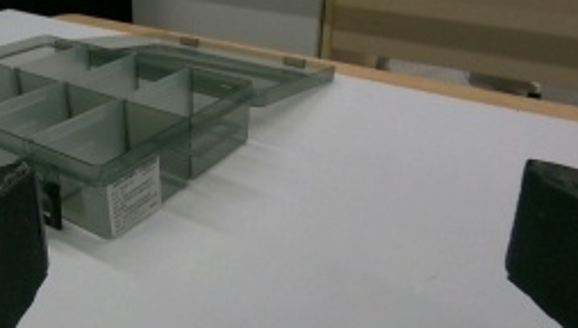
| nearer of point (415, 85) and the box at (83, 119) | The box at (83, 119). |
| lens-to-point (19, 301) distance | 0.070m. |
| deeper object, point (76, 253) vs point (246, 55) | Point (246, 55). |
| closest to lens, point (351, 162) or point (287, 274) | Point (287, 274). |
